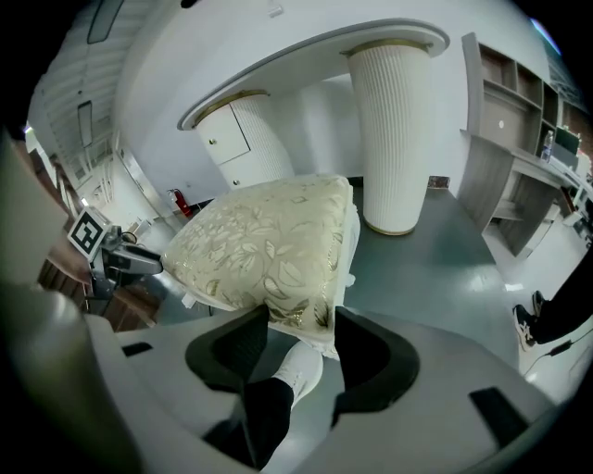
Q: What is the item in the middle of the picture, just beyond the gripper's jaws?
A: A cushioned seat
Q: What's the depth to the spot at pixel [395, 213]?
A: Approx. 0.471 m
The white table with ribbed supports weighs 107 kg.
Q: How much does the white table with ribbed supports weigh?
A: The white table with ribbed supports weighs 107 kg.
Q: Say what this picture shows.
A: A gripper with black jaws is at the edge of a cream, leaf-patterned padded seat in front of a white table with rounded, ribbed supports.
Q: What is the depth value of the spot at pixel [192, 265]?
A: Approx. 0.150 m
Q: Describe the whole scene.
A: The view is a wide, round-edged look at an indoor room with white walls and a grey-green floor patch under a white table with ribbed supports. A padded seat with a leaf pattern stands in front of the table, and a gripper reaches in from below. A grey shelving desk is on the right, with part of a person in dark trousers nearby.
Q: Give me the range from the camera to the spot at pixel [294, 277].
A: Approx. 0.112 m
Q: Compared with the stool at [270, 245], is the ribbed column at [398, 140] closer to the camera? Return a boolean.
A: False
